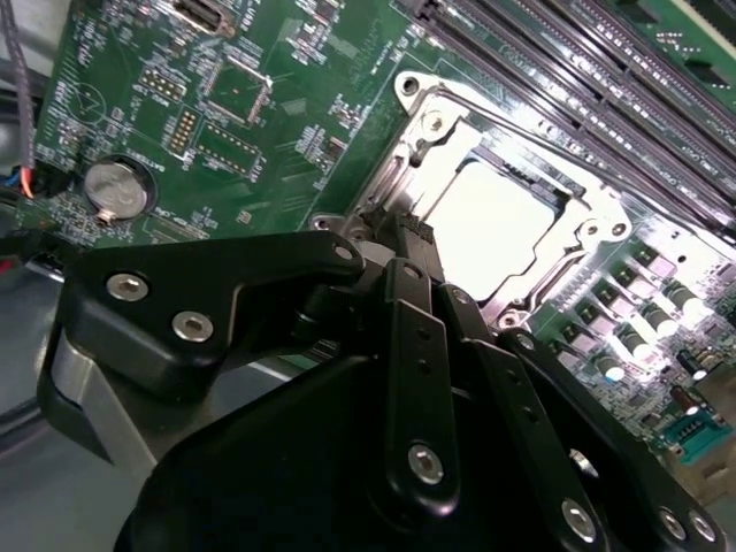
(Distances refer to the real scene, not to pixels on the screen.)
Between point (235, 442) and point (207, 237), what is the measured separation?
0.118m

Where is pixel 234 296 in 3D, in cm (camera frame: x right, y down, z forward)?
(-2.4, 0.4, 8.2)

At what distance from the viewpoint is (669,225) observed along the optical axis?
6.63 inches

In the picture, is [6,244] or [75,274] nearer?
[75,274]

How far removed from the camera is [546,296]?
0.175m

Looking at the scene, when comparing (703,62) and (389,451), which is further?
(703,62)

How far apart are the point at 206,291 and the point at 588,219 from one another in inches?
5.31

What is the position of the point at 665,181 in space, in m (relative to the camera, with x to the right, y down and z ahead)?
(0.102, -0.032, 0.158)

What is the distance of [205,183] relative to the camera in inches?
6.16

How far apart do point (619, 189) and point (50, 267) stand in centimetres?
20.1

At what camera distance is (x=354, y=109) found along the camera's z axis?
146 mm

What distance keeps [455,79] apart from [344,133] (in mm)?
38

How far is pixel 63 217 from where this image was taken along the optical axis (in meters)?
0.162

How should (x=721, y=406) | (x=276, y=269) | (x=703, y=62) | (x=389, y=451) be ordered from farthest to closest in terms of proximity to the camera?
(x=721, y=406)
(x=703, y=62)
(x=276, y=269)
(x=389, y=451)

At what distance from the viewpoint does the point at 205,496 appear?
5.3cm

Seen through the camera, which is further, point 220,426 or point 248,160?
point 248,160

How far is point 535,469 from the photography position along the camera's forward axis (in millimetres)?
70

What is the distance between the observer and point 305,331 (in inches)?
4.22

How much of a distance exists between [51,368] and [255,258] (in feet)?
0.130

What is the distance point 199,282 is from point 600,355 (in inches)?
7.00

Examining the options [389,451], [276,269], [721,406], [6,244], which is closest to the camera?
[389,451]

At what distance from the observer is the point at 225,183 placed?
6.17 inches

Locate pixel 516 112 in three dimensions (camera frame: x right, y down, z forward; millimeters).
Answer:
(47, -52, 146)
